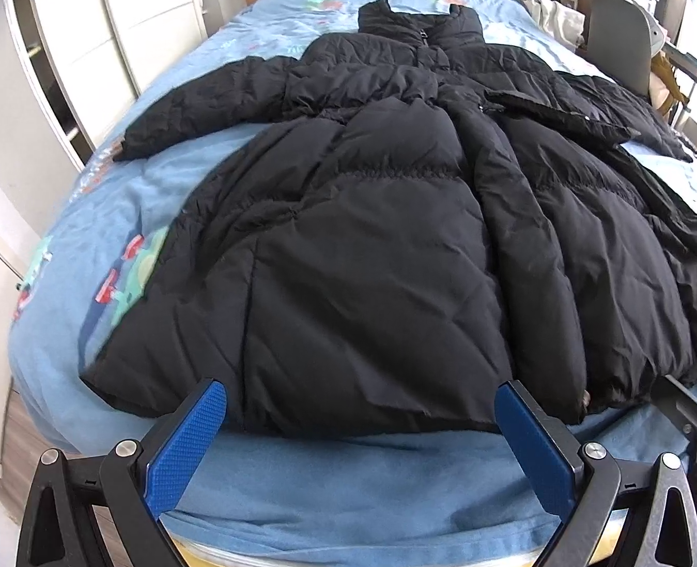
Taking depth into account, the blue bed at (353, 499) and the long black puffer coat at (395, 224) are 0.181 m apart.
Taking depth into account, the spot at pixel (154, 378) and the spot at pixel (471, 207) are 0.222 m apart.
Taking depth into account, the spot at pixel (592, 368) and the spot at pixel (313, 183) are 0.230 m apart.
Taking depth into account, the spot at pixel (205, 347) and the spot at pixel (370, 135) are 0.208 m apart.
